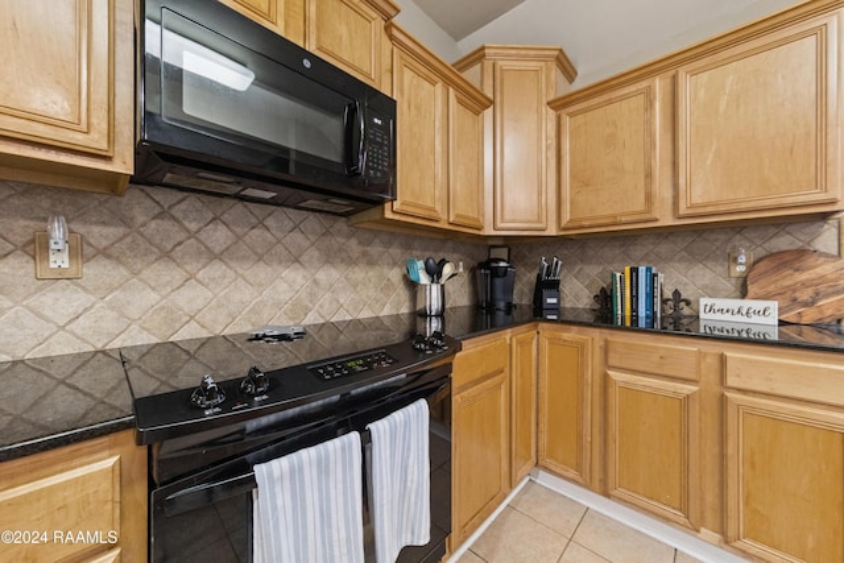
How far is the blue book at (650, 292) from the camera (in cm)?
188.6
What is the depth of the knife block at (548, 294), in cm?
209.8
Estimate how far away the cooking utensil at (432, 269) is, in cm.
175.0
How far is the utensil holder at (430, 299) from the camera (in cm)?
174.7
